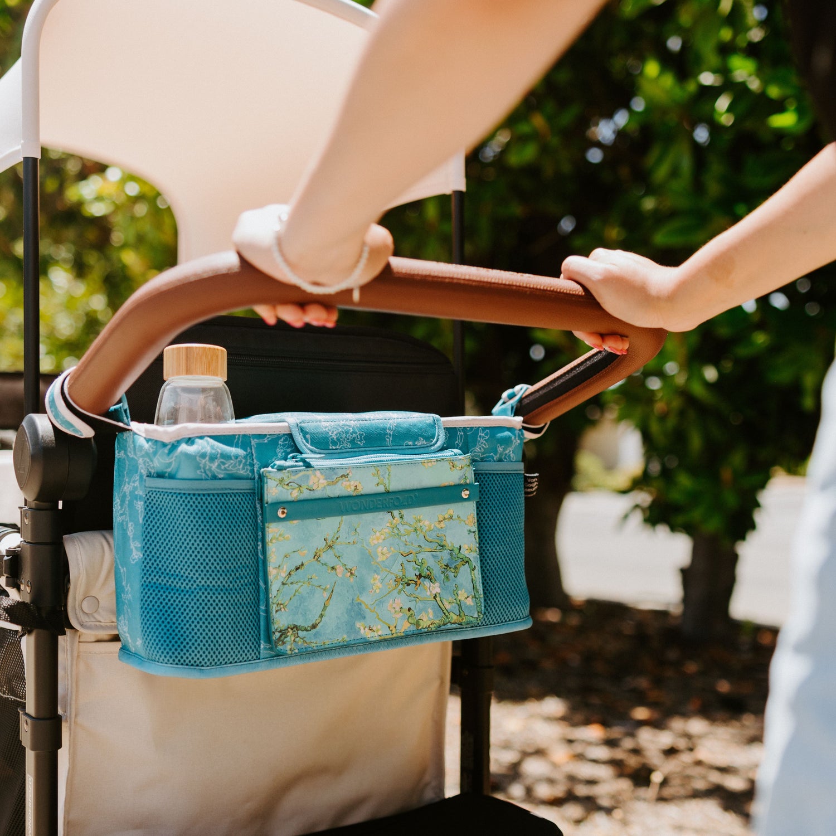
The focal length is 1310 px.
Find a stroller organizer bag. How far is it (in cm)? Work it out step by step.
Position in the image: (314, 536)
Edge pixels: (117, 559), (521, 516)
Span in pixels = sqrt((521 - 117)**2 + (559 - 516)**2) = 406 px
Physical span ~ 33.4 cm
Depth = focal length * physical span / span in pixels = 1310 * 33.4 / 406 = 107.8 cm
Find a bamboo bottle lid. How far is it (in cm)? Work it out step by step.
Position in the image: (194, 360)
Edge pixels: (162, 360), (225, 360)
Span in pixels = 225 - 162 = 63 px
Physical span ~ 5.4 cm
Depth = focal length * physical span / span in pixels = 1310 * 5.4 / 63 = 112.3 cm
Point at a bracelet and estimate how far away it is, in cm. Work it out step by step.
Position in the image: (317, 287)
Edge pixels: (272, 244), (359, 290)
Span in pixels = sqrt((359 - 272)**2 + (290 - 244)**2) = 98 px
Physical span ~ 6.6 cm
Depth = focal length * physical span / span in pixels = 1310 * 6.6 / 98 = 88.2 cm
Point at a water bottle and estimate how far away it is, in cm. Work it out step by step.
Position in the image: (194, 385)
Edge pixels: (192, 423), (197, 343)
Span in pixels = sqrt((197 - 192)**2 + (423 - 343)**2) = 80 px
Physical span ~ 6.9 cm
Depth = focal length * physical span / span in pixels = 1310 * 6.9 / 80 = 113.0 cm
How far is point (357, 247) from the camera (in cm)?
86.6
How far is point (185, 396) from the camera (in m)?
1.124
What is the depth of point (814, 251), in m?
0.920
